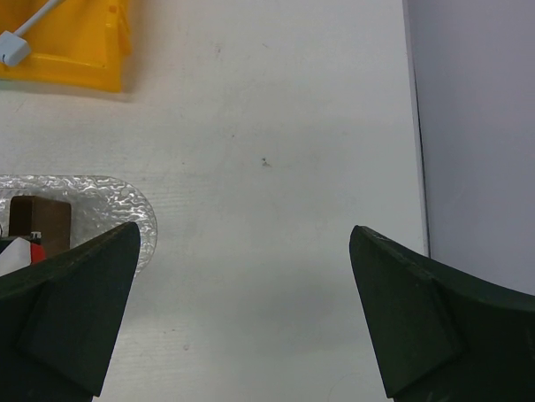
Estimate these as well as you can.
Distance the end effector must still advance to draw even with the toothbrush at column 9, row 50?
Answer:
20.9 centimetres
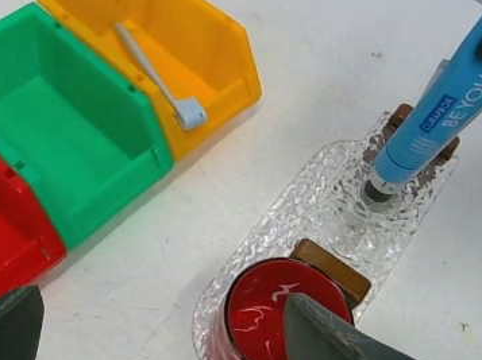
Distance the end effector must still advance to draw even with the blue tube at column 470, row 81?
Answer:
17.8 centimetres
